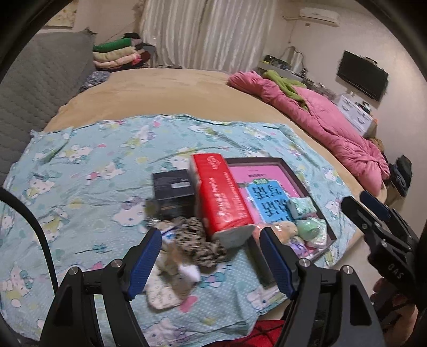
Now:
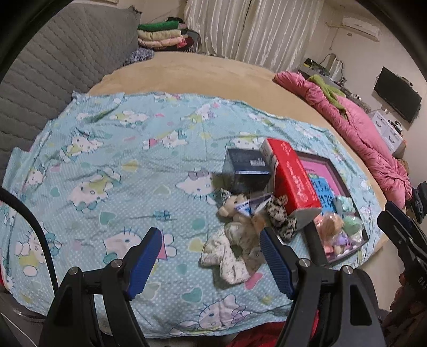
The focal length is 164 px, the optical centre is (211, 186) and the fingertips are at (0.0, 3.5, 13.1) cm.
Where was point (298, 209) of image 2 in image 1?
[218, 231]
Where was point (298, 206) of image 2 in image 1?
[218, 228]
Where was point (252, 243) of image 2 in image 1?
[176, 269]
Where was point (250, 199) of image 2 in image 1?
[173, 225]
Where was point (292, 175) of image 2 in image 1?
[214, 193]
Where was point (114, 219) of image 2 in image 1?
[65, 255]
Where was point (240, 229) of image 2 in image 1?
[164, 256]
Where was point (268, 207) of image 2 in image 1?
[176, 236]
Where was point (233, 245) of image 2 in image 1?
[162, 272]
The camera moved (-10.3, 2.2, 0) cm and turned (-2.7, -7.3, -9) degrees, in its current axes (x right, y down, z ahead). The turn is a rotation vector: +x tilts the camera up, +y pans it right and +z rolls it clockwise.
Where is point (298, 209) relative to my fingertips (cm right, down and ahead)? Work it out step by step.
Match in image 1: (218, 231)
Lens distortion: too large to triangulate
Depth by eye ≈ 22.2 cm
Right of the camera ≈ 13.0 cm
Down from the camera ≈ 3.4 cm
From the fingertips = (right, down, depth) − fingertips = (13.0, 3.4, 22.2) − (0.0, 3.5, 13.1) = (13.0, -0.1, 9.1) cm
If I closed now, would that point be between the fingertips? no
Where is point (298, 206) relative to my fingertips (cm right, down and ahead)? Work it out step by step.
Match in image 1: (218, 228)
Lens distortion: too large to triangulate
Depth by eye ≈ 22.4 cm
Right of the camera ≈ 13.1 cm
Down from the camera ≈ 3.0 cm
From the fingertips = (right, down, depth) − fingertips = (13.1, 3.0, 22.4) − (0.0, 3.5, 13.1) = (13.1, -0.5, 9.3) cm
If I closed now, would that point be between the fingertips? no
